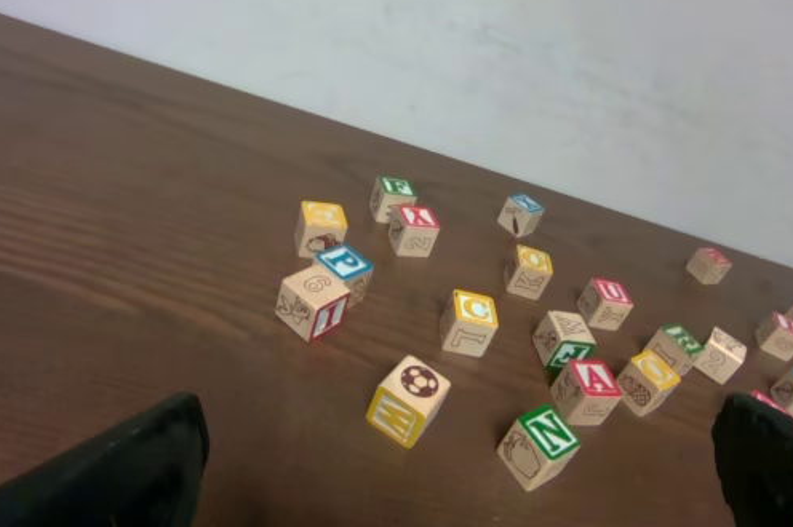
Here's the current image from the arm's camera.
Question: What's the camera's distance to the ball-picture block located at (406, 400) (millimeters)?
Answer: Depth: 266 mm.

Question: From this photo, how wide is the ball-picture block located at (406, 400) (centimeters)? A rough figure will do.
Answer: Just about 3 cm.

